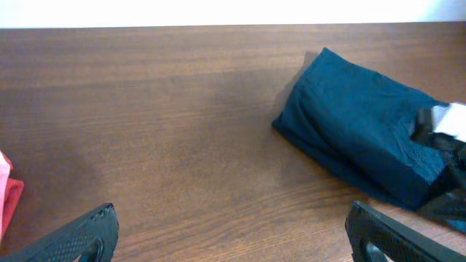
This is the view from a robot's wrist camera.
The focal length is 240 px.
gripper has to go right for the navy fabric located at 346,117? yep
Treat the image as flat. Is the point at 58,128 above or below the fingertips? above
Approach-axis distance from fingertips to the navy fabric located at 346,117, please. 0.304 m
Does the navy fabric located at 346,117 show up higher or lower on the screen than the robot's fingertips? higher
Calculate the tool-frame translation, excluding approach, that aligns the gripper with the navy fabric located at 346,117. 0.194 m to the right and 0.084 m down
